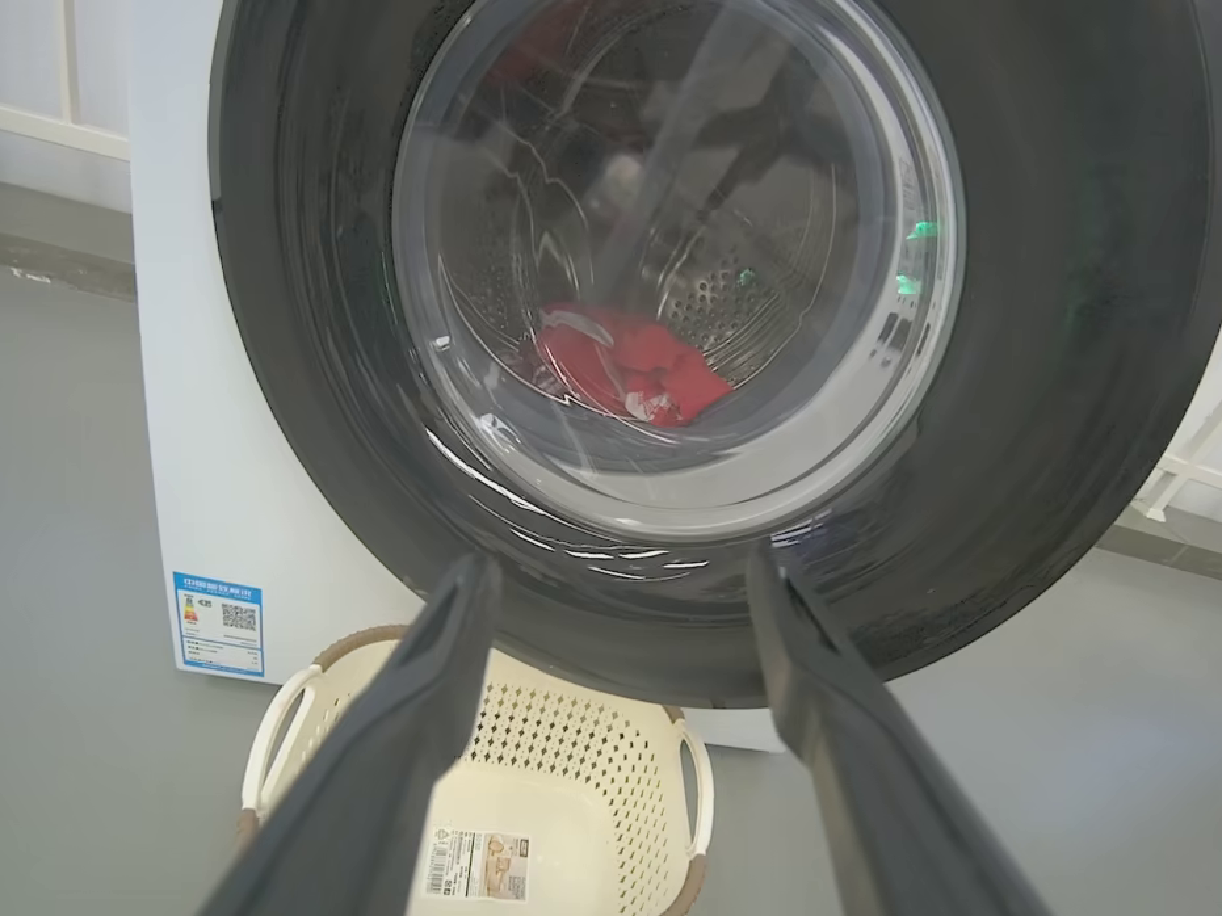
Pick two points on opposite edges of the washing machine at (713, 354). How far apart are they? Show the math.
Actual span: about 54.5 cm
Edge pixels: (143, 354), (1208, 354)
Span in the image = 1208 - 143 = 1065 px
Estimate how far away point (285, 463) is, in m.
0.429
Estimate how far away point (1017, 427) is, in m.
0.275
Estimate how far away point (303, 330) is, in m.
0.359
